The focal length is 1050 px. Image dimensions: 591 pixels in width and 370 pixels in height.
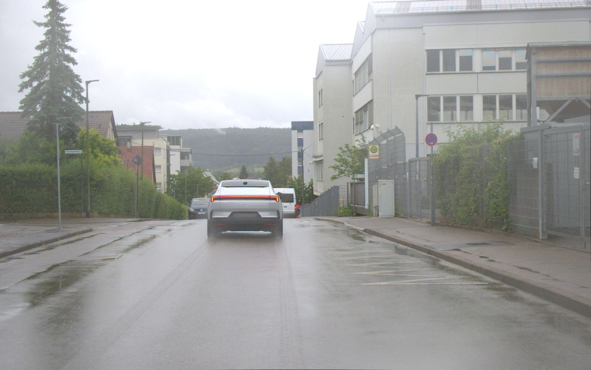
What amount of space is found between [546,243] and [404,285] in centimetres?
740

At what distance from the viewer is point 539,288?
43.5 feet

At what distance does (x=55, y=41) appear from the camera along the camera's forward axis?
165 ft

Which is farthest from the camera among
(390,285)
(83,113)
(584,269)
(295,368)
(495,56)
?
(495,56)

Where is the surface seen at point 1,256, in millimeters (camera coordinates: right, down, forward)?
(-5729, 1470, 20707)

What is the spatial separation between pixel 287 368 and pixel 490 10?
66.4 m

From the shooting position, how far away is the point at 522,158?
2341 cm

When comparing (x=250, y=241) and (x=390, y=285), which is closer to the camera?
(x=390, y=285)

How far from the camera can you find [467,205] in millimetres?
29312

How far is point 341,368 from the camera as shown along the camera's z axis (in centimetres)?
830

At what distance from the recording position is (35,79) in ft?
165

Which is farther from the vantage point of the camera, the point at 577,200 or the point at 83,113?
the point at 83,113

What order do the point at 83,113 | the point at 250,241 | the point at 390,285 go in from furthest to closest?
the point at 83,113
the point at 250,241
the point at 390,285

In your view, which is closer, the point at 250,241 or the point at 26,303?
the point at 26,303

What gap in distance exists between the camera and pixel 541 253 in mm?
19286

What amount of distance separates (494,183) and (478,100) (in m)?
51.9

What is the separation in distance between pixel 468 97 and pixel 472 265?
56.0 m

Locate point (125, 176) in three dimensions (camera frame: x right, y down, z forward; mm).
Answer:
(-8675, -265, 54372)

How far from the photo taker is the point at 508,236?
2428 cm

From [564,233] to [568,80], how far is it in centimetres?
921

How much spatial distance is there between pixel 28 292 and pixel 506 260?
825cm

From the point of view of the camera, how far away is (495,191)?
26.0 meters

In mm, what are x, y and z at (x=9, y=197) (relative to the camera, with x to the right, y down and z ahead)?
(-12235, 711, 45396)
